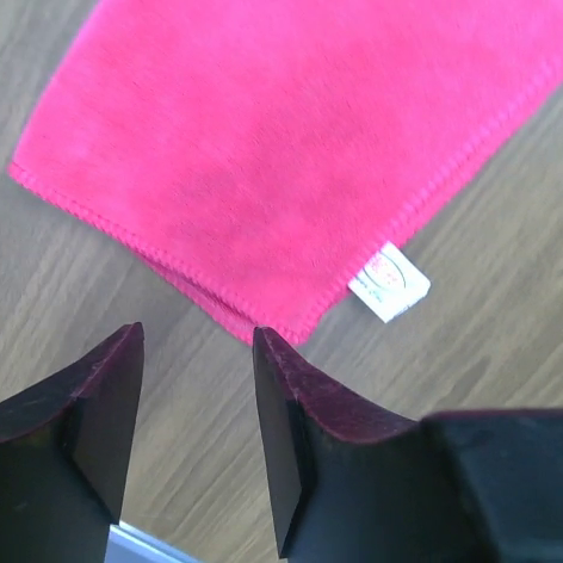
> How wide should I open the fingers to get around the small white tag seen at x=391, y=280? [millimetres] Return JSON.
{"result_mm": 27}
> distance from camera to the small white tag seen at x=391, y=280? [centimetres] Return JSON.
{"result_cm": 19.3}
